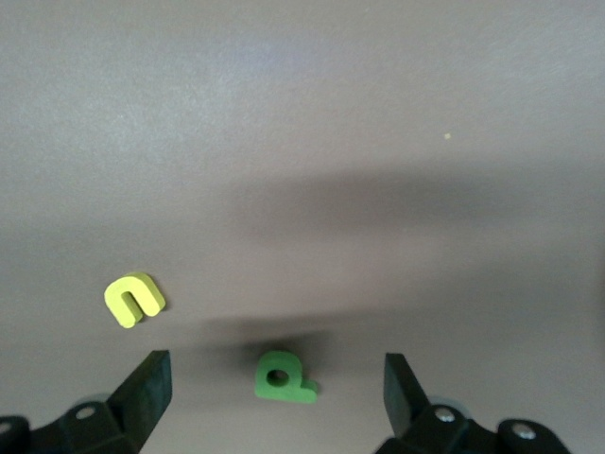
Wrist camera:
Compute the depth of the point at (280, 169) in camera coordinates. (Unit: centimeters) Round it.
17 cm.
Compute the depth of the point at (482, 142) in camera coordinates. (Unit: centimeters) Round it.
17 cm.
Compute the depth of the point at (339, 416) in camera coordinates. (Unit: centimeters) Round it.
20 cm.
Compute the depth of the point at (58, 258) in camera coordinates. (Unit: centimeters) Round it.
18 cm.
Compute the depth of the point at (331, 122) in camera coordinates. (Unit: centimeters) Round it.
17 cm.
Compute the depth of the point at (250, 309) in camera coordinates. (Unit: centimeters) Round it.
19 cm.
